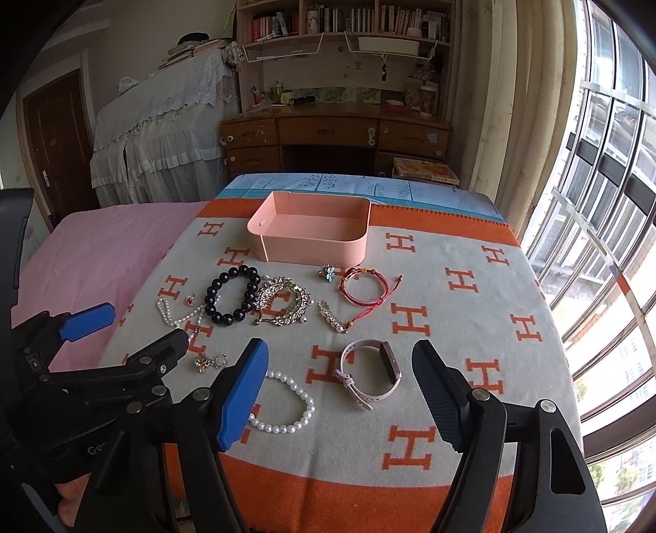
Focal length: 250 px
Find the depth of the spot at (275, 185). Give it in millimeters. 554 mm
Determine whether the spot at (420, 275) or the spot at (292, 199) is closer to the camera. The spot at (420, 275)
Out of the spot at (550, 214) and the spot at (351, 395), which one is the farther away? The spot at (550, 214)
what is distance of the spot at (447, 393) to the camera
Give it in millimeters. 76 mm
Say the depth of the spot at (177, 221). Give it in millimeters. 700 mm
Estimate the real-world distance between the spot at (420, 275) and the spot at (275, 185). Give it in millimeters. 404 mm
